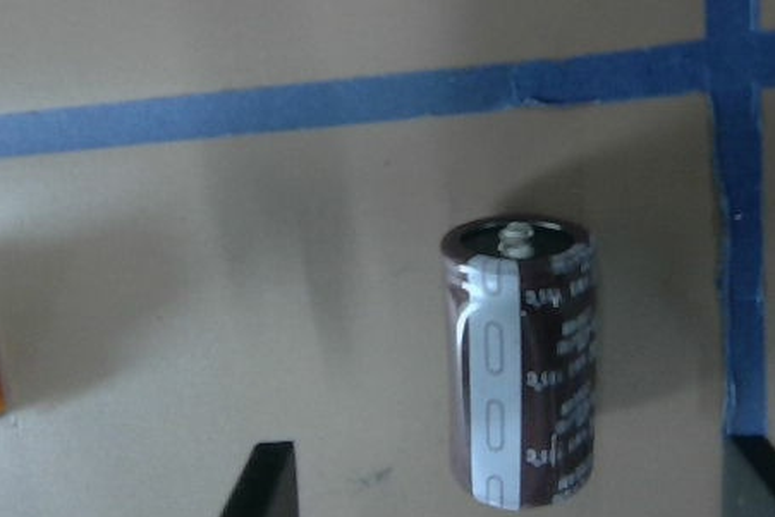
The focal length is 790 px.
The gap from the gripper tips to the capacitor seen at <519, 272> is around 2 inches.
